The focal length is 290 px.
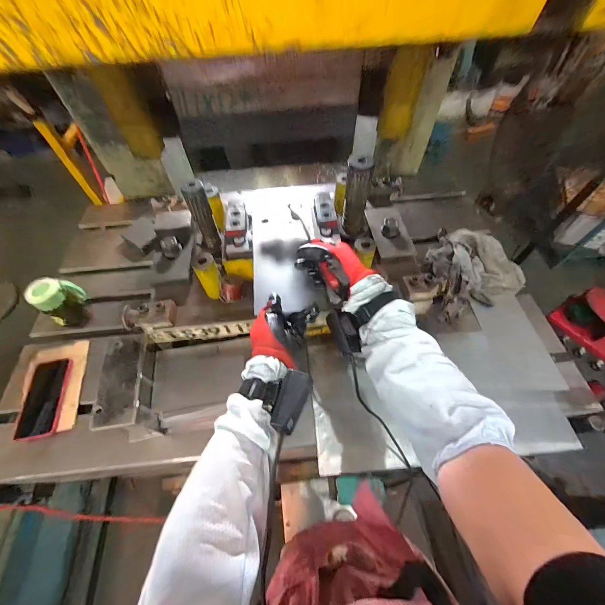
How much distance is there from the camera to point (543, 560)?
194 millimetres

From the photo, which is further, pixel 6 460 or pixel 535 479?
pixel 6 460

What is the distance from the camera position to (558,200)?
5.768 ft

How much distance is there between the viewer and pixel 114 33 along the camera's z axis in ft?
0.381

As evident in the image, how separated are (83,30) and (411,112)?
32.5cm

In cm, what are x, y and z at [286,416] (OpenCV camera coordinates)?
(-1.7, 12.7, 32.2)

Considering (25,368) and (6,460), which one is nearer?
(6,460)

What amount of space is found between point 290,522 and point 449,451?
117.3cm

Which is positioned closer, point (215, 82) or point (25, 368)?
point (215, 82)

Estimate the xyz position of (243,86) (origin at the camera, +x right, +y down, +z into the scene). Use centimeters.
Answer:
(-6.7, -24.4, 32.5)

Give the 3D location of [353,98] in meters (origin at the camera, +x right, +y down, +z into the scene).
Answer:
(0.062, -0.248, 0.349)

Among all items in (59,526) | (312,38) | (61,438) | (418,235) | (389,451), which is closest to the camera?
(312,38)

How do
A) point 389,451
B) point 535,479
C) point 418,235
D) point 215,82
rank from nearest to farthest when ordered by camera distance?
1. point 535,479
2. point 215,82
3. point 389,451
4. point 418,235

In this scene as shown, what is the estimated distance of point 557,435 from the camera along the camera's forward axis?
1.843 ft

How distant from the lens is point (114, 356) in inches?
20.91

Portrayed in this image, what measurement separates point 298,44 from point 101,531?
176.0 centimetres

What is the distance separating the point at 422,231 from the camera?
960 millimetres

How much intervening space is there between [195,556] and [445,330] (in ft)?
2.113

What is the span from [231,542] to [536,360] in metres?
0.712

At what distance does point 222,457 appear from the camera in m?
0.302

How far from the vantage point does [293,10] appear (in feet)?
0.381

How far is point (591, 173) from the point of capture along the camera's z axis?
1.496 metres

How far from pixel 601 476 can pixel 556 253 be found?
1.393 m
